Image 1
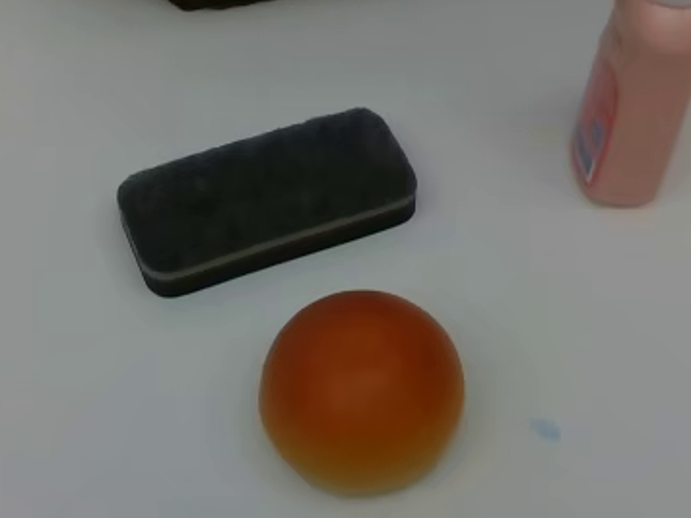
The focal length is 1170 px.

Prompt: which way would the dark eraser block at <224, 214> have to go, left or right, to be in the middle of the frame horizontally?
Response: right

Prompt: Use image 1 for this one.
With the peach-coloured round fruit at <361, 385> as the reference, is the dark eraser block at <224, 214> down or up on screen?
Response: up

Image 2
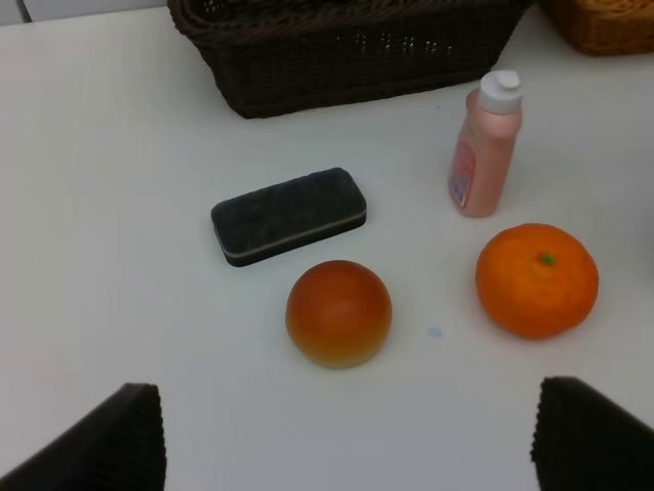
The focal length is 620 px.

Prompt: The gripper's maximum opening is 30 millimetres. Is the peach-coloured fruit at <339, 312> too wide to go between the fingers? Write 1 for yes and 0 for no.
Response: 1

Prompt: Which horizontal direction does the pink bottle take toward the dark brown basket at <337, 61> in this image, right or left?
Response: left

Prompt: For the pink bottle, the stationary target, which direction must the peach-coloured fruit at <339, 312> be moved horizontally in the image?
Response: right

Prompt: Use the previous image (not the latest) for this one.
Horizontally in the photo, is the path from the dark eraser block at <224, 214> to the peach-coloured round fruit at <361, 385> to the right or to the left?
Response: right

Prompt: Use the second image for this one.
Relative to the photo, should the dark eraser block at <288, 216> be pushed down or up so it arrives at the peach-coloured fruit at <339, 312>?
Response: down

